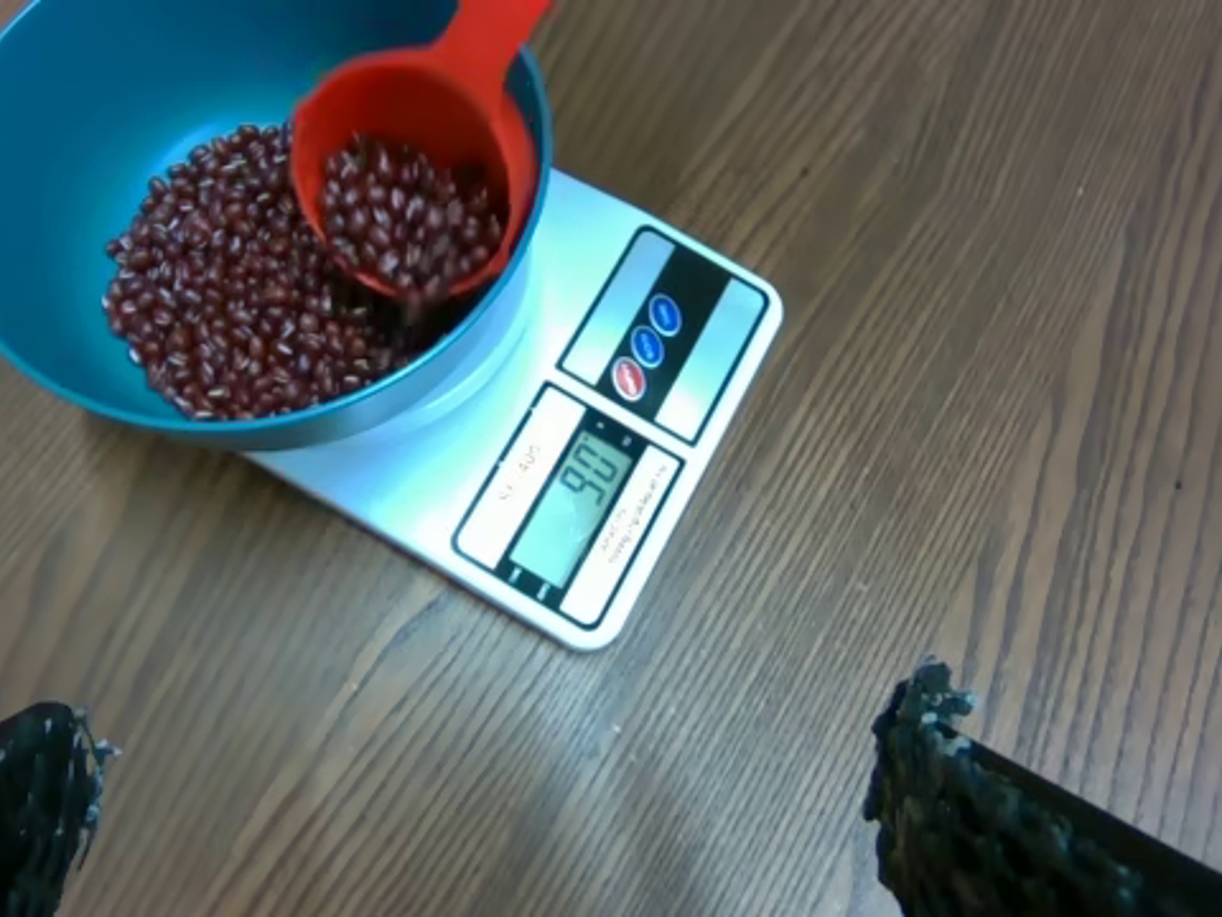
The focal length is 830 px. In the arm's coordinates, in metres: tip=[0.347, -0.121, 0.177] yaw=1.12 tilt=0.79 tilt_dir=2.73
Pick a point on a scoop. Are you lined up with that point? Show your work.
Scoop: pixel (411, 189)
Going straight down, the gripper lands at: (509, 752)
Offset right in the image ≈ -0.027 m
Offset up in the image ≈ 0.145 m
Image right, in the arm's axes = (cos(yaw), sin(yaw)) = (cos(1.12), sin(1.12)) = (0.436, 0.900)
Image up, in the arm's axes = (-sin(yaw), cos(yaw)) = (-0.900, 0.436)
Move = offset right × image right + offset up × image up = -0.027 × (0.436, 0.900) + 0.145 × (-0.900, 0.436) = (-0.142, 0.039) m
New position = tip + move = (0.347, -0.121) + (-0.142, 0.039) = (0.205, -0.082) m
Distance to move = √((-0.142)² + 0.039²) = 0.147 m
Lined up (within 0.02 m)? 0.147 ≥ 0.02, so no
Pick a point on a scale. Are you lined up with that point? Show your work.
Scale: pixel (607, 485)
Going straight down, the gripper lands at: (509, 752)
Offset right in the image ≈ 0.033 m
Offset up in the image ≈ 0.086 m
Image right, in the arm's axes = (cos(yaw), sin(yaw)) = (cos(1.12), sin(1.12)) = (0.436, 0.900)
Image up, in the arm's axes = (-sin(yaw), cos(yaw)) = (-0.900, 0.436)
Move = offset right × image right + offset up × image up = 0.033 × (0.436, 0.900) + 0.086 × (-0.900, 0.436) = (-0.063, 0.067) m
New position = tip + move = (0.347, -0.121) + (-0.063, 0.067) = (0.284, -0.054) m
Distance to move = √((-0.063)² + 0.067²) = 0.092 m
Lined up (within 0.02 m)? 0.092 ≥ 0.02, so no
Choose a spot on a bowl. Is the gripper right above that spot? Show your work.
Bowl: pixel (19, 243)
Going straight down, the gripper lands at: (509, 752)
Offset right in the image ≈ -0.146 m
Offset up in the image ≈ 0.141 m
Image right, in the arm's axes = (cos(yaw), sin(yaw)) = (cos(1.12), sin(1.12)) = (0.436, 0.900)
Image up, in the arm's axes = (-sin(yaw), cos(yaw)) = (-0.900, 0.436)
Move = offset right × image right + offset up × image up = -0.146 × (0.436, 0.900) + 0.141 × (-0.900, 0.436) = (-0.191, -0.070) m
New position = tip + move = (0.347, -0.121) + (-0.191, -0.070) = (0.156, -0.191) m
Distance to move = √((-0.191)² + (-0.070)²) = 0.203 m
Lined up (within 0.02 m)? 0.203 ≥ 0.02, so no
